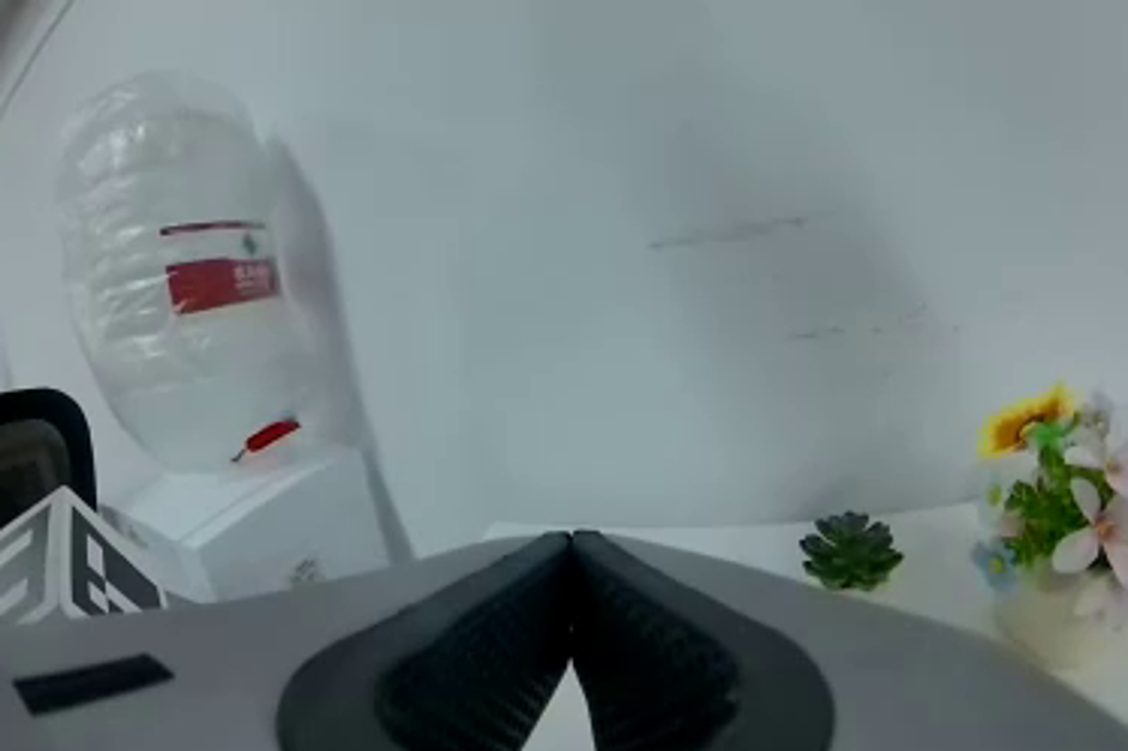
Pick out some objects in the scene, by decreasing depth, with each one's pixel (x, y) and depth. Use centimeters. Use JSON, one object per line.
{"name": "white box", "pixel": [257, 526], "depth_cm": 43.7}
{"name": "green succulent plant", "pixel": [846, 550], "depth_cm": 27.8}

